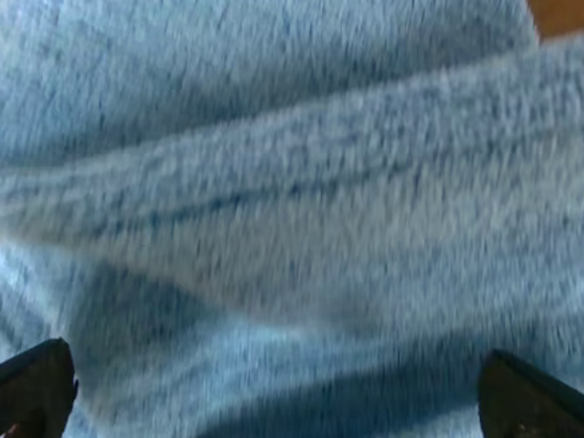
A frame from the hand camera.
Estimate the distance between the camera and the point at 460,258.
A) 102 mm
B) 53 mm
C) 14 mm
D) 27 mm

A

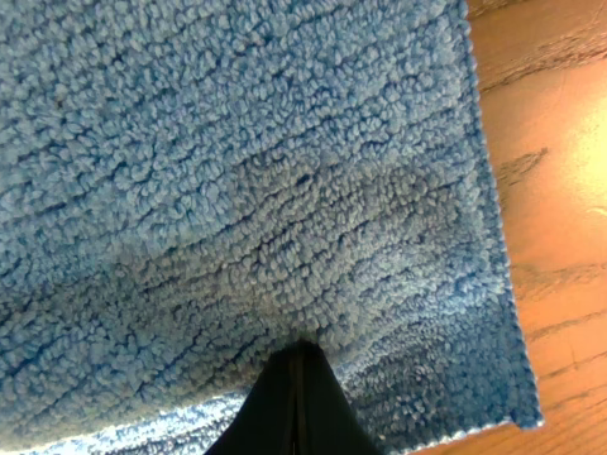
Estimate the distance between the camera and the point at 350,384.
A) 93 mm
B) 375 mm
C) 187 mm

A

